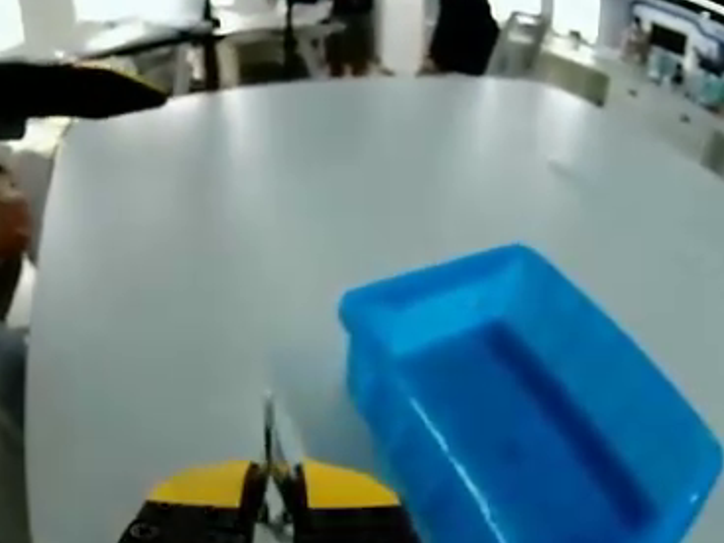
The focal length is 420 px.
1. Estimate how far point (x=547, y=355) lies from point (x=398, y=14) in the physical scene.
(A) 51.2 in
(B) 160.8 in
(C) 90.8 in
(B)
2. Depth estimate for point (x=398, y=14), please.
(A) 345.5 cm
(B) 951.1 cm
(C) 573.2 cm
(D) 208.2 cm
(A)
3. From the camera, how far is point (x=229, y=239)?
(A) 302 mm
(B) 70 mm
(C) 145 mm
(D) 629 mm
(A)
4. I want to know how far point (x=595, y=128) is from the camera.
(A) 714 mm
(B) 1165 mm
(A)
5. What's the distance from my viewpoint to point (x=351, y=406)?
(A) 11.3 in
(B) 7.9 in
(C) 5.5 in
(B)
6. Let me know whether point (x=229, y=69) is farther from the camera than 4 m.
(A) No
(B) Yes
(A)
